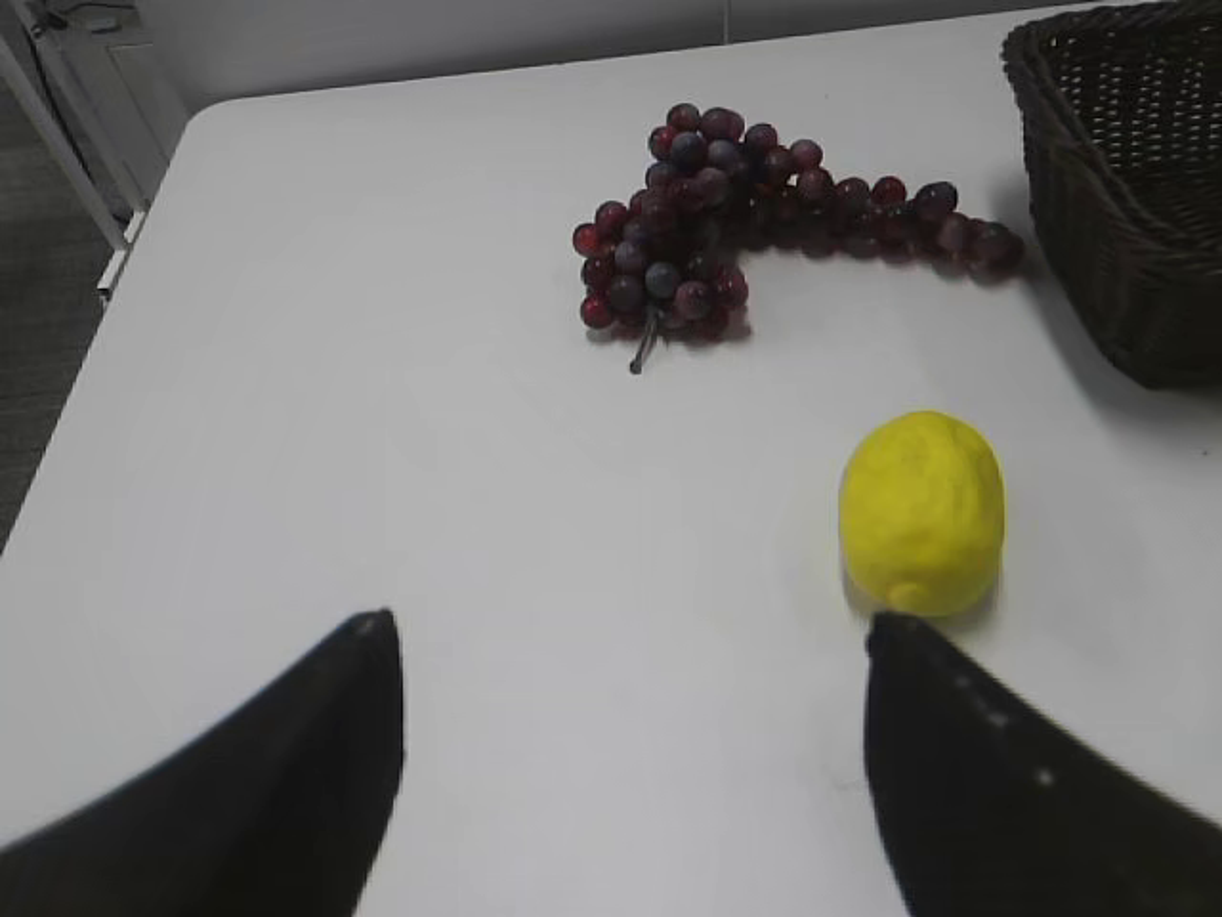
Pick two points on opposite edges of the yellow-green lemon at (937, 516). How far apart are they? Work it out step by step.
Physical size ≈ 5.9 cm
Opposite edges: (839, 516), (1005, 516)
Apparent size = 1005 - 839 = 166 px
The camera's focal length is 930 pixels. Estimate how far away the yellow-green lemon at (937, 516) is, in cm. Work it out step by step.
Distance = focal length · physical size / apparent size = 930 · 5.9 / 166 = 33.1 cm
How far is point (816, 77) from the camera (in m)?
0.616
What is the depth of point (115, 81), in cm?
109.3
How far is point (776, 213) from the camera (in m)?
0.495
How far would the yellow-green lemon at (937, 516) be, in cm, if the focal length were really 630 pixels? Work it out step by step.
Distance = focal length · physical size / apparent size = 630 · 5.9 / 166 = 22.4 cm
